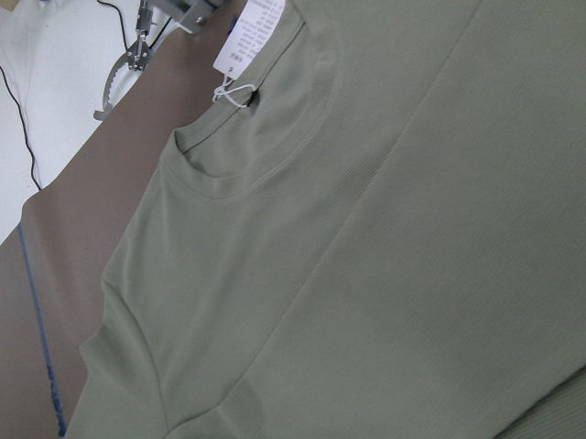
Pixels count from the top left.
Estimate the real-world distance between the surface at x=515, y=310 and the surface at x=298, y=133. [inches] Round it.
About 8 in, straight-line.

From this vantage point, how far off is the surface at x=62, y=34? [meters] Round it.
The depth is 0.77 m.

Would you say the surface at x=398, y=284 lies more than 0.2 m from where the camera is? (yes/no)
Yes

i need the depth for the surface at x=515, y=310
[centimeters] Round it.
Depth: 24 cm.

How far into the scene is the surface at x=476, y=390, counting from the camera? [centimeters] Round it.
24 cm from the camera.

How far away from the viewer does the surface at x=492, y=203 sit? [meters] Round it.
Looks like 0.25 m.

